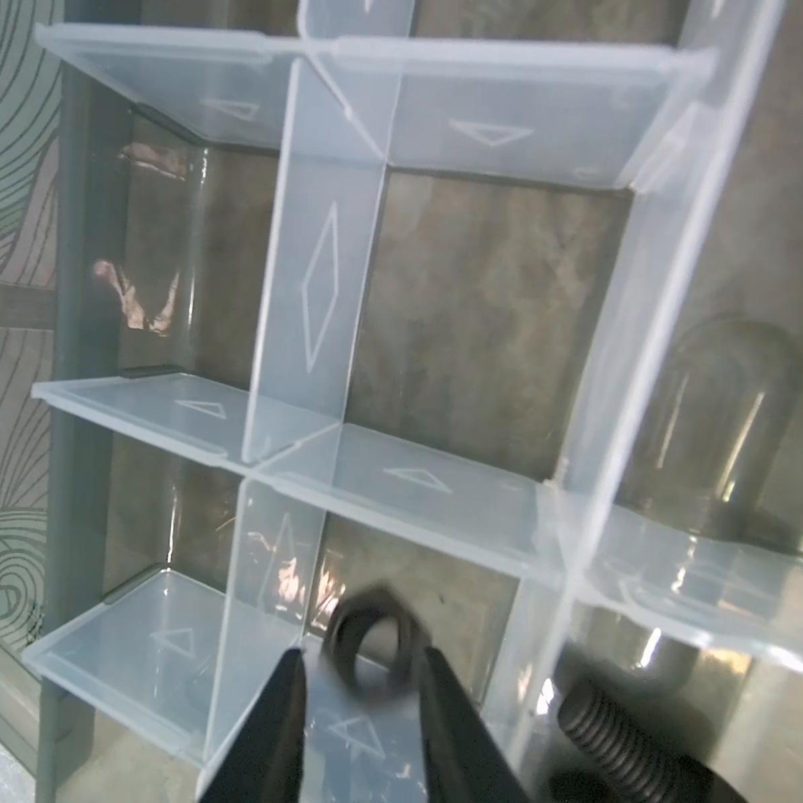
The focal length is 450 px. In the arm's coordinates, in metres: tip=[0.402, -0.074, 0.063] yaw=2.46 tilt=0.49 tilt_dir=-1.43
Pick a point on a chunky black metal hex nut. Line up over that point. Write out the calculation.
Chunky black metal hex nut: pixel (373, 606)
Spot straight below the gripper: (422, 556)
Offset right in the picture: about -0.016 m
Offset up in the picture: about -0.018 m
Picture right, in the arm's axes = (cos(yaw), sin(yaw)) = (cos(2.46), sin(2.46)) = (-0.777, 0.630)
Picture up, in the arm's axes = (-sin(yaw), cos(yaw)) = (-0.630, -0.777)
Move = offset right * picture right + offset up * picture up = -0.016 * (-0.777, 0.630) + (-0.018) * (-0.630, -0.777) = (0.024, 0.004) m
New position = tip + move = (0.402, -0.074) + (0.024, 0.004) = (0.426, -0.070) m
Length of the move = sqrt(0.024^2 + 0.004^2) = 0.024 m
Lined up to begin with (within 0.02 m)? 0.024 >= 0.02, so no
